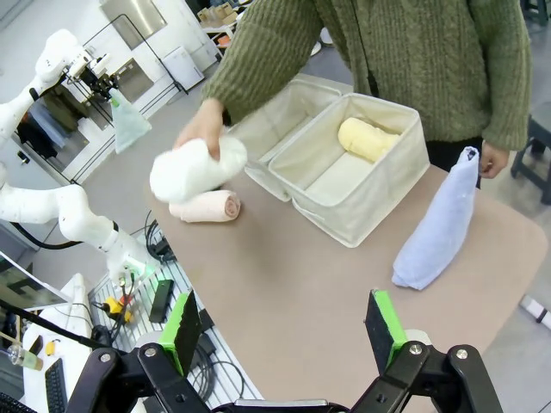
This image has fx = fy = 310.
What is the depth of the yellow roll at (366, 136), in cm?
73.3
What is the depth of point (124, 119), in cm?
93.3
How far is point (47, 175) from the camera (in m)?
3.462
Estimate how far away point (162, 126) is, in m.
3.671
